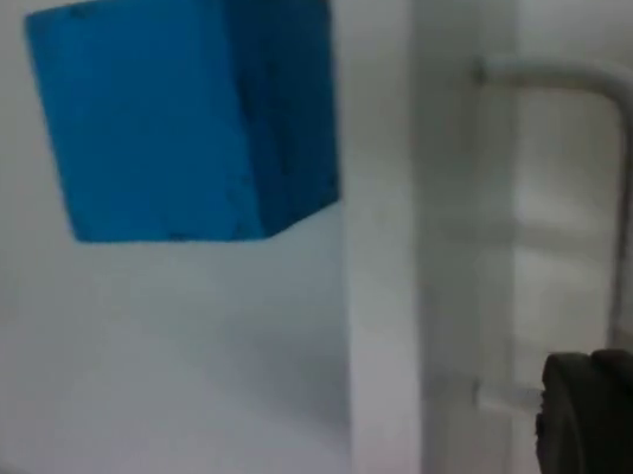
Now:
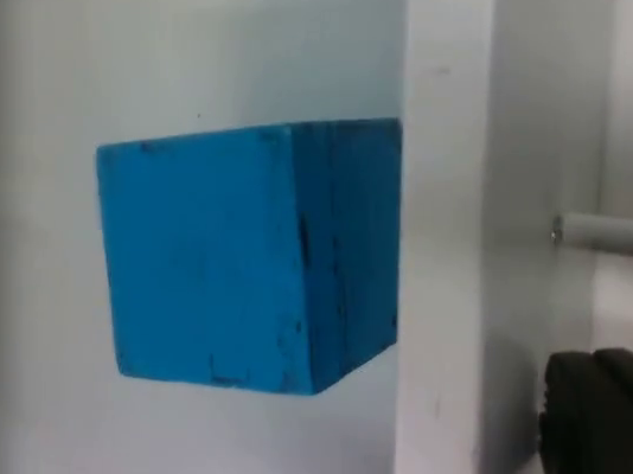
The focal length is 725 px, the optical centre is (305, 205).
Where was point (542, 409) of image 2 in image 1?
on the gripper
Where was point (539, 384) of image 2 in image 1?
moved
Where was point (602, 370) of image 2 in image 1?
on the gripper
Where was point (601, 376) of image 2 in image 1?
on the gripper
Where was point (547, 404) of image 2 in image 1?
on the gripper
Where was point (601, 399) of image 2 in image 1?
on the gripper
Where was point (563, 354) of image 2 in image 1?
on the gripper
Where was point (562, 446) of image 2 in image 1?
on the gripper
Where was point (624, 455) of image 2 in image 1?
on the gripper
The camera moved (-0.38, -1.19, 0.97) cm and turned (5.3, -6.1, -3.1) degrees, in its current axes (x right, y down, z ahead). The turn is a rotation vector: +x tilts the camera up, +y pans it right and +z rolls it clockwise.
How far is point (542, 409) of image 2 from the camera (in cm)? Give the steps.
Match in image 1: it moves with the camera, so can't triangulate
Estimated depth ≈ 12.1 cm
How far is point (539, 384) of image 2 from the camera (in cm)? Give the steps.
Match in image 1: it moved, so can't triangulate
Estimated depth ≈ 11.8 cm
